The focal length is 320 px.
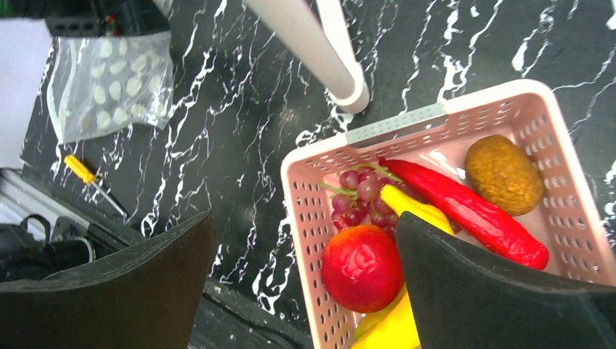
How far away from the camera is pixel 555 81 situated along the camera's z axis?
277mm

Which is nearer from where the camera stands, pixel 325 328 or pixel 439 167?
pixel 325 328

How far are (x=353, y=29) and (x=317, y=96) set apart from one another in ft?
0.28

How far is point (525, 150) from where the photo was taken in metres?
0.26

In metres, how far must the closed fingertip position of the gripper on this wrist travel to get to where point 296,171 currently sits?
0.14

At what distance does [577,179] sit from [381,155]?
0.494 ft

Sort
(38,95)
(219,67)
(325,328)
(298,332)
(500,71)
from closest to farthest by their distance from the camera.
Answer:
(325,328) → (500,71) → (298,332) → (219,67) → (38,95)

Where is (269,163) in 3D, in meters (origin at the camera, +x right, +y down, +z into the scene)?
(-0.047, -0.017, 0.384)

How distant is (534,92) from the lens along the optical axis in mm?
210

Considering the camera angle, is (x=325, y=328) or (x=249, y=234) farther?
(x=249, y=234)

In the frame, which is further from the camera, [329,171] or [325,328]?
[329,171]

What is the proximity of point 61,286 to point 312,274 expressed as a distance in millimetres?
227

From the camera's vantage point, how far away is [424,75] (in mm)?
321

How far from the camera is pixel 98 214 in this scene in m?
0.50

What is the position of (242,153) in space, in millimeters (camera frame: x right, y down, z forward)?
(-83, -31, 400)

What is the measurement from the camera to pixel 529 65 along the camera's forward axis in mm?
285

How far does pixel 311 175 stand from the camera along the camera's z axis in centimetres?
32.0

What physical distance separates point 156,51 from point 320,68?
1.143 feet

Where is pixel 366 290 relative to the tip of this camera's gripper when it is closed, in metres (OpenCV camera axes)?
(0.048, 0.071, 0.102)

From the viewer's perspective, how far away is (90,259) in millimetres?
471

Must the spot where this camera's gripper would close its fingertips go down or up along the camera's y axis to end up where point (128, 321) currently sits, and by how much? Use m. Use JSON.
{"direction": "down", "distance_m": 0.017}

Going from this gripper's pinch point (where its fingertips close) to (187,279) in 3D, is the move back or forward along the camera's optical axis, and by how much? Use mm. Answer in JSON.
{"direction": "back", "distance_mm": 33}

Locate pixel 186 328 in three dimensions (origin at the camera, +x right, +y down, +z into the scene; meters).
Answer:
(-0.045, 0.056, 0.116)

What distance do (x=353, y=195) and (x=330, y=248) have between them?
0.06 metres

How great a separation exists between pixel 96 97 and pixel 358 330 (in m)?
0.49

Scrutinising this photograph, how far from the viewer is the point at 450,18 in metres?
0.32

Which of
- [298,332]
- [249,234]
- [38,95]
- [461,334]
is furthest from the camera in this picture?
[38,95]
